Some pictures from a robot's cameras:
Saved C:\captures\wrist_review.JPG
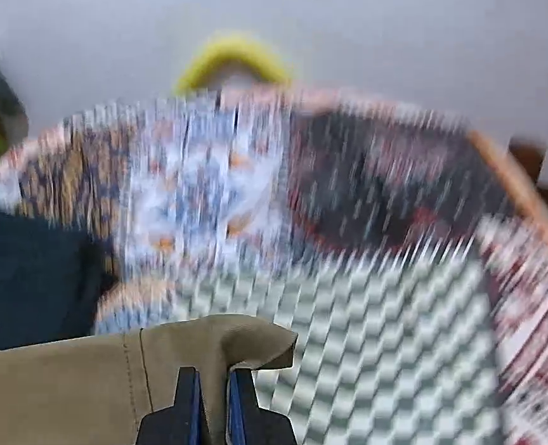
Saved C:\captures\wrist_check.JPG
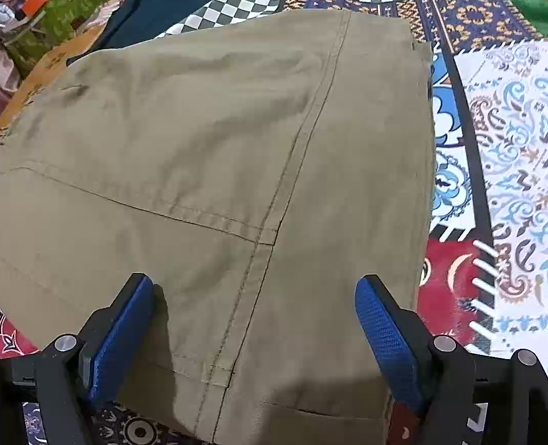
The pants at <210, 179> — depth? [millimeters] 144
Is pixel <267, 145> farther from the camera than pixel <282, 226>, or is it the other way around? pixel <267, 145>
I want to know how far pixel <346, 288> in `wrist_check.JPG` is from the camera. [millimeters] 120
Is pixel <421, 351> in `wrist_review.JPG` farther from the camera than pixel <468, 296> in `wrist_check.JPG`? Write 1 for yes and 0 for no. 1
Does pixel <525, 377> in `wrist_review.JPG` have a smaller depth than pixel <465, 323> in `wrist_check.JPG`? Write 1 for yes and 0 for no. 0
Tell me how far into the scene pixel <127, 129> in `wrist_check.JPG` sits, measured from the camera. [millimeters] 166
